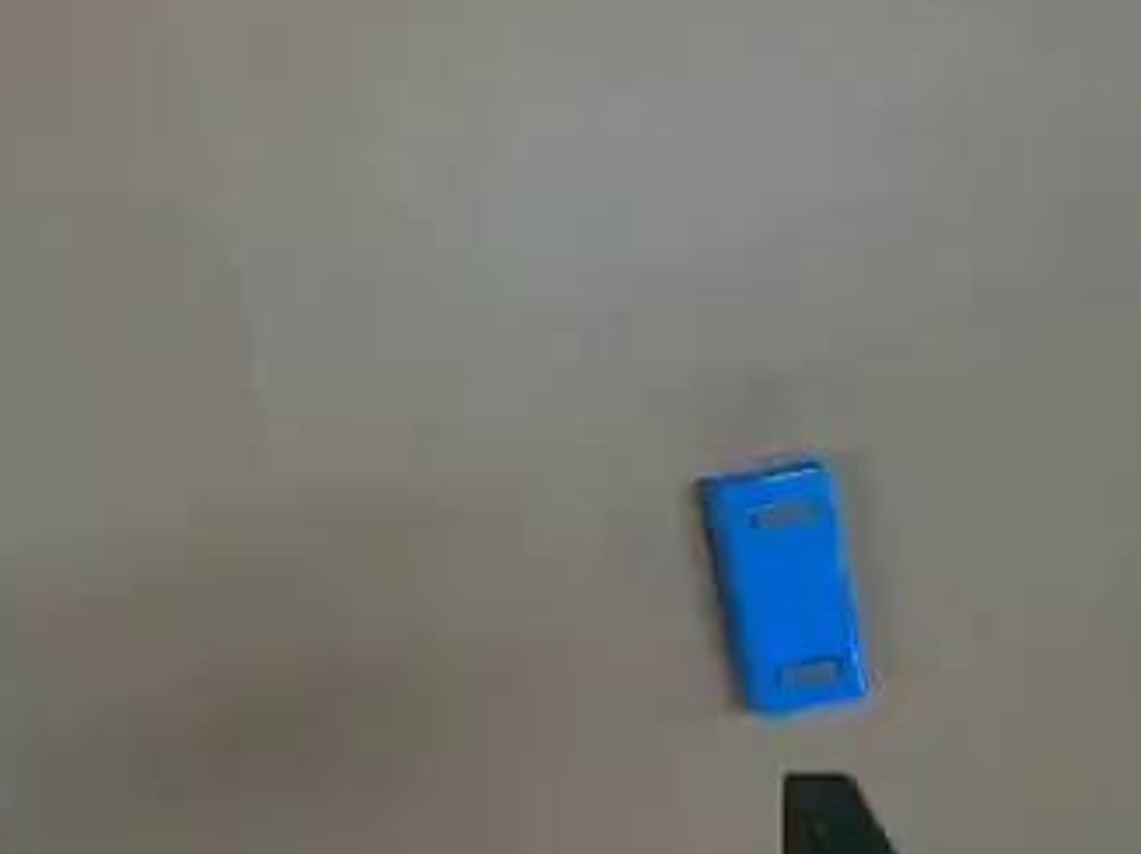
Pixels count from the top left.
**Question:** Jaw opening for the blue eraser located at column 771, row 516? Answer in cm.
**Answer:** 5.6 centimeters

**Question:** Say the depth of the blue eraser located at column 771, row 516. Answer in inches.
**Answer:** 23.7 inches

